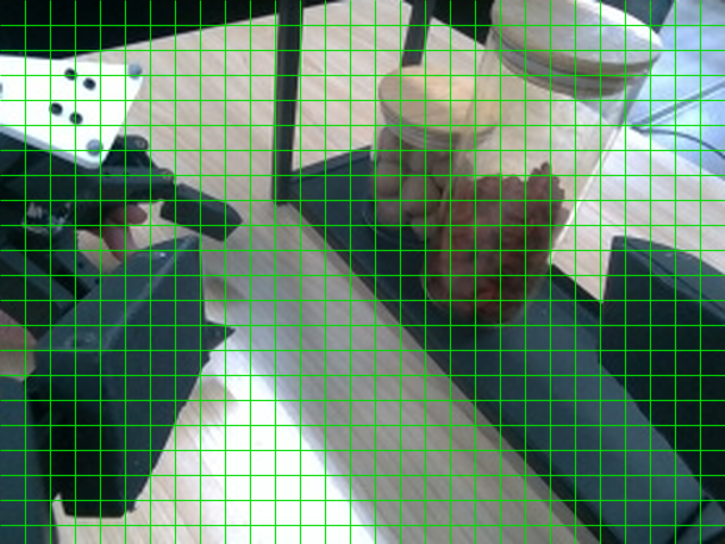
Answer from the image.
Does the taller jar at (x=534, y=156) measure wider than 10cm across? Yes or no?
no
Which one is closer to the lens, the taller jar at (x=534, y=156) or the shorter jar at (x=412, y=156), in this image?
The nearer one is the taller jar.
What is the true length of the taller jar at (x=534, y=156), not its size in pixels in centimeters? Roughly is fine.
It measures roughly 16cm.
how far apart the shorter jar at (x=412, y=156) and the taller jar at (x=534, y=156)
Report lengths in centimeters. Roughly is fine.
Just about 8cm.
